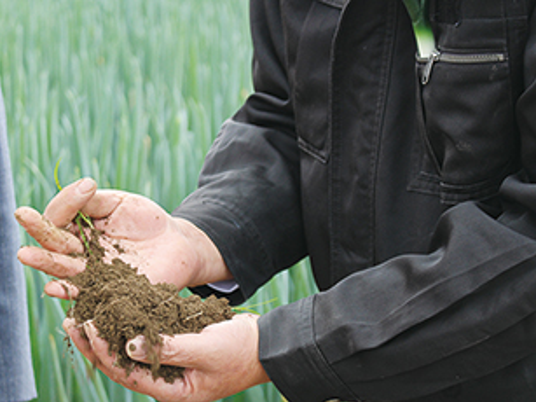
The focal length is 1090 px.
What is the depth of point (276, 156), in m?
1.234
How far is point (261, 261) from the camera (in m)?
1.226
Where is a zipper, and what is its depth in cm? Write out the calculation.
Position in the image: (456, 60)
Opposite edges: (419, 62), (505, 55)
Size in the image = √((505 − 419)² + (62 − 55)²) = 86 px
Actual size ≈ 7.5 cm
Distance from the camera = focal length × actual size ÷ size in the image = 1090 × 7.5 ÷ 86 = 95.1 cm
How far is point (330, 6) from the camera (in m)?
1.080
